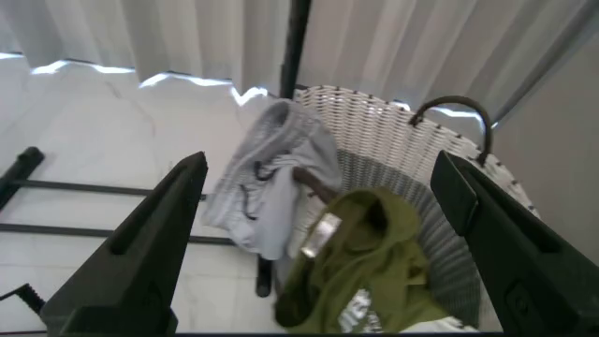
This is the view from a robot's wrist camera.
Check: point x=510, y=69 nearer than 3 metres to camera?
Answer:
yes
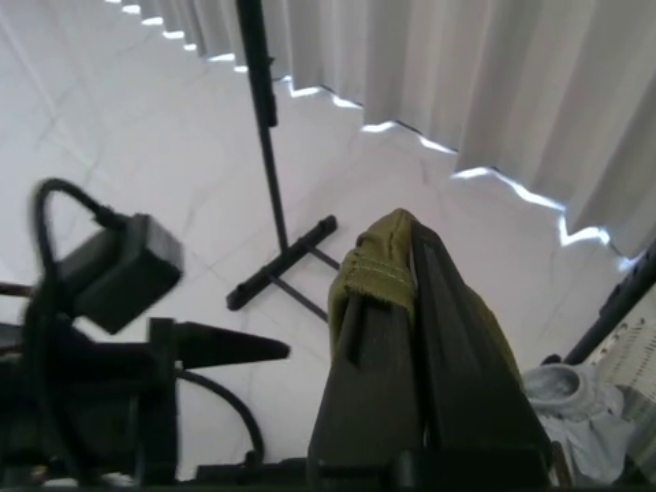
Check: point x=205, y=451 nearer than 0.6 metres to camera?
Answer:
no
